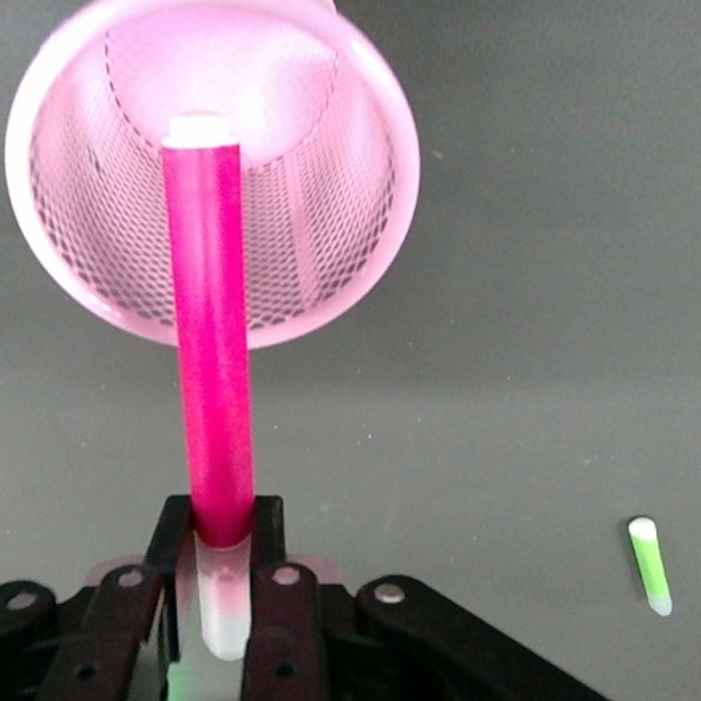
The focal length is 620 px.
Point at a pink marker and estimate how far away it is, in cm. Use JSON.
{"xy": [201, 150], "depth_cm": 11.4}
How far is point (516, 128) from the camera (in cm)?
23.1
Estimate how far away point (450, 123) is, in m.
0.229
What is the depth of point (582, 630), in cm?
51.2
